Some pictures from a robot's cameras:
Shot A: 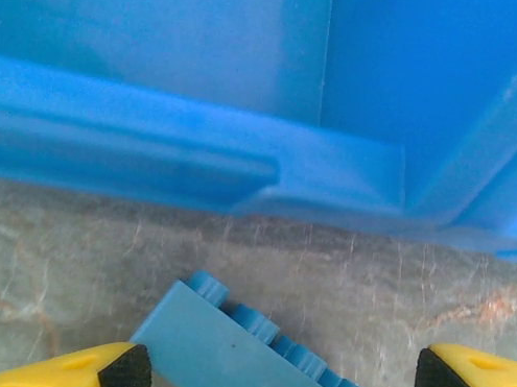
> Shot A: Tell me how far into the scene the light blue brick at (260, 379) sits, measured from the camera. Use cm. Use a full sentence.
The camera is separated from the light blue brick at (260, 379) by 9.9 centimetres.
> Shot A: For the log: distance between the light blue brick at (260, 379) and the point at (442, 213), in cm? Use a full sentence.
The point at (442, 213) lies at a distance from the light blue brick at (260, 379) of about 5.8 centimetres.
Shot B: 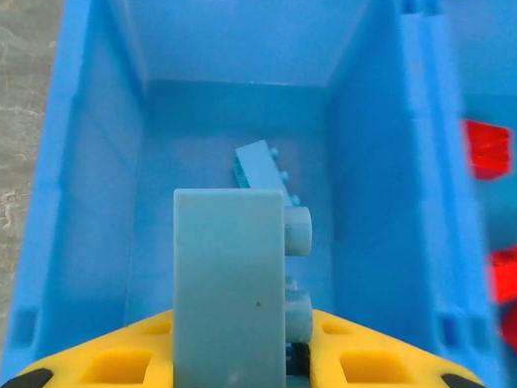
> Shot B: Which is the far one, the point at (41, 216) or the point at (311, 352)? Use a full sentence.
Looking at the point at (41, 216) and the point at (311, 352), the one further back is the point at (41, 216).
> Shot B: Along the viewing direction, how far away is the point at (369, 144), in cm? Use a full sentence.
Along the camera's viewing axis, the point at (369, 144) is 19.8 centimetres out.
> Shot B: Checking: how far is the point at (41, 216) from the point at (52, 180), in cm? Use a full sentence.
As the crow flies, the point at (41, 216) to the point at (52, 180) is 1.3 centimetres.
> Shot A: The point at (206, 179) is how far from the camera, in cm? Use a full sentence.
The distance between the lens and the point at (206, 179) is 8.4 centimetres.
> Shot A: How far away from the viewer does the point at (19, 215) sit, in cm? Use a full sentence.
The point at (19, 215) sits 11.7 centimetres from the camera.
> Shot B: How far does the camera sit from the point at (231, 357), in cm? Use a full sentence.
From the lens, the point at (231, 357) is about 6.8 centimetres away.
